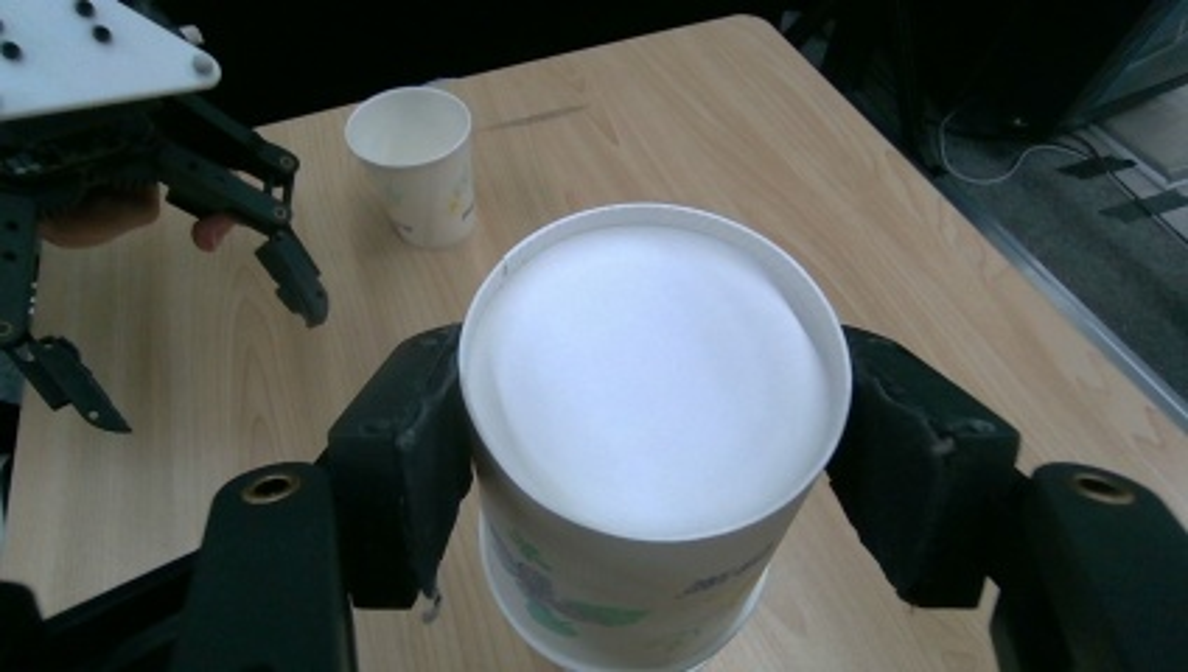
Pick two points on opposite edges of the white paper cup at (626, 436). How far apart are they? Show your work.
Actual size ≈ 4.6 cm
Opposite edges: (477, 436), (836, 436)
Size in the image = 836 - 477 = 359 px
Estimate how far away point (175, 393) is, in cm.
34.7
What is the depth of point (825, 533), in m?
0.304
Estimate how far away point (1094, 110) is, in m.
1.374
